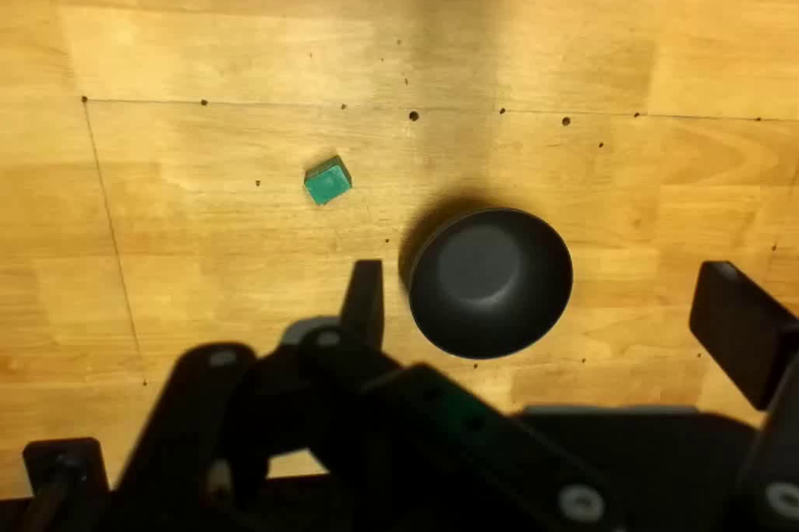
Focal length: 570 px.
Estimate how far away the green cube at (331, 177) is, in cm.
54.3
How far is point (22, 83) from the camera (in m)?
0.49
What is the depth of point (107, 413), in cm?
61.4
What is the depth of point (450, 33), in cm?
52.3
